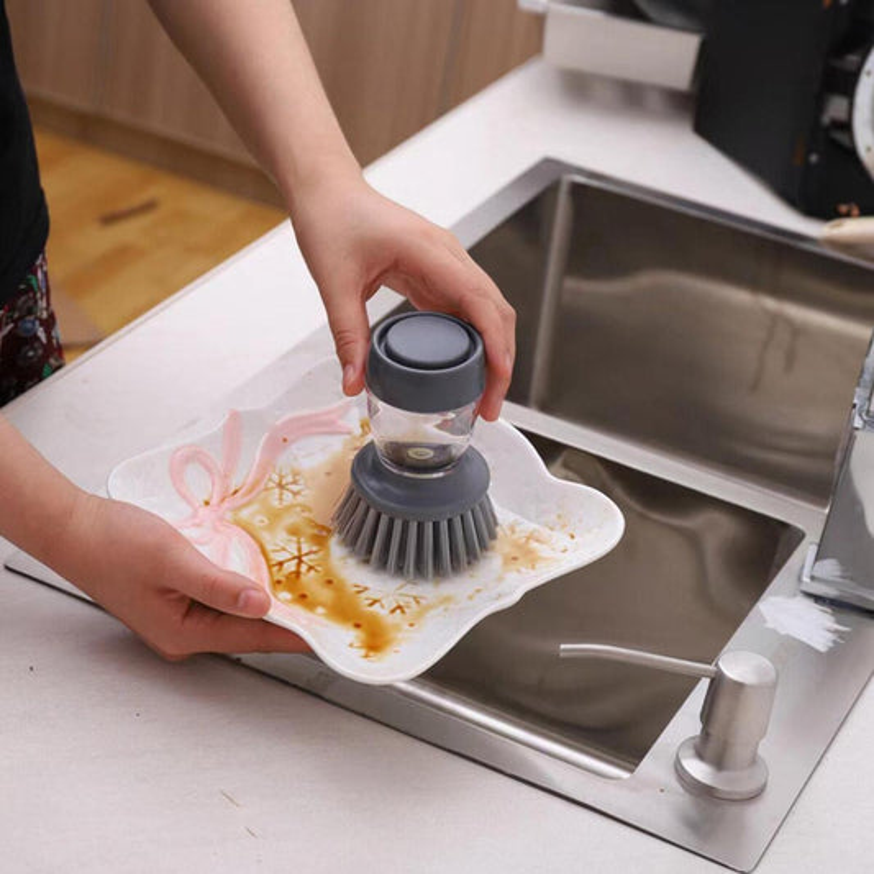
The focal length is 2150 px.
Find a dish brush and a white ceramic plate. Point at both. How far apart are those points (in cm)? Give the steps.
Dish brush: pixel (422, 453), depth ~ 91.4 cm
White ceramic plate: pixel (310, 571), depth ~ 92.5 cm
Difference across the image ~ 7.0 cm
Depth difference = 92.5 - 91.4 = 1.1 cm
Straight-line distance = sqrt(difference across the image**2 + depth difference**2) = sqrt(7.0**2 + 1.1**2) = 7.1 cm
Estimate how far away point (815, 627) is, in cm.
97.3
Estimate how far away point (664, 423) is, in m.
1.286
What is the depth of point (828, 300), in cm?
124.4
